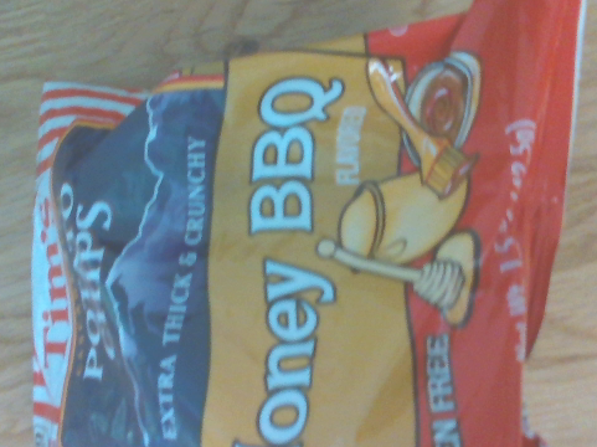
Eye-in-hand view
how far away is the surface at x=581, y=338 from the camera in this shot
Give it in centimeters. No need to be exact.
25 cm
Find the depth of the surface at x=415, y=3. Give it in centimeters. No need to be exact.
27 cm
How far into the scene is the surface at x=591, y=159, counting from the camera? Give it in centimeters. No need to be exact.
25 cm
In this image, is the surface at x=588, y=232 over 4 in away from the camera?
yes
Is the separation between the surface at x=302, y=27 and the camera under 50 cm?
yes
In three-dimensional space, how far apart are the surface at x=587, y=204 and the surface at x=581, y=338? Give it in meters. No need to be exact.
0.04 m
